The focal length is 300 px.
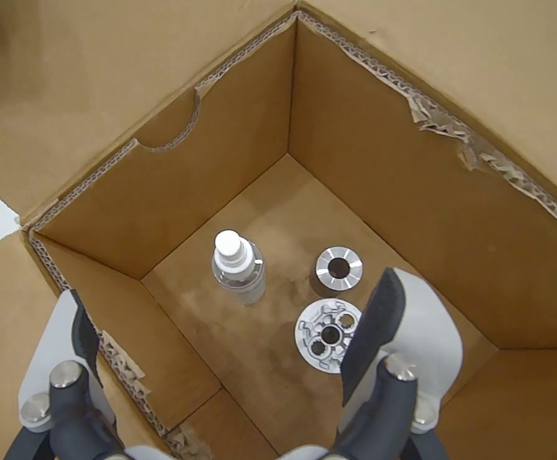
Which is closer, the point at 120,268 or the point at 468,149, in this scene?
the point at 468,149

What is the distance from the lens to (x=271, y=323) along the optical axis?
0.945 feet

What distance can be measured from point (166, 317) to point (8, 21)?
249 millimetres

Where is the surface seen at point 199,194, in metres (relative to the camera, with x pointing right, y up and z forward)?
(-0.076, 0.030, 0.278)

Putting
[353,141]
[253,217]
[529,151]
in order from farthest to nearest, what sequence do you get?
[253,217]
[353,141]
[529,151]

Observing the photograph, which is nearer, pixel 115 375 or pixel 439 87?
pixel 115 375

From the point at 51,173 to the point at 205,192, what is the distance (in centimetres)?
13.6

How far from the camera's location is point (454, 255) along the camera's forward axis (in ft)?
0.818

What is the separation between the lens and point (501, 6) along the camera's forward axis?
194 mm

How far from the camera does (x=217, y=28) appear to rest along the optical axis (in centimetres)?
19.2

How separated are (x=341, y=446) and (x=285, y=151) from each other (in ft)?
1.041

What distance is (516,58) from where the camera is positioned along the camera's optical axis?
0.184m

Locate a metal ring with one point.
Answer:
[338, 271]

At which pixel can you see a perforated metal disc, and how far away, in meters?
(324,335), 0.234 meters

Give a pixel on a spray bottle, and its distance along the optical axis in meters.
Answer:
(237, 271), 0.187 meters

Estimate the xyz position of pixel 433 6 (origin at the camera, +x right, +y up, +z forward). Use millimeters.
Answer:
(96, 138, 198)

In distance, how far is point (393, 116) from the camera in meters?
0.205

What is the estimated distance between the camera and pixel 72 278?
0.546 ft

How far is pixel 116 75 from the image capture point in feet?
0.560

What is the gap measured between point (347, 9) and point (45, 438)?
261mm
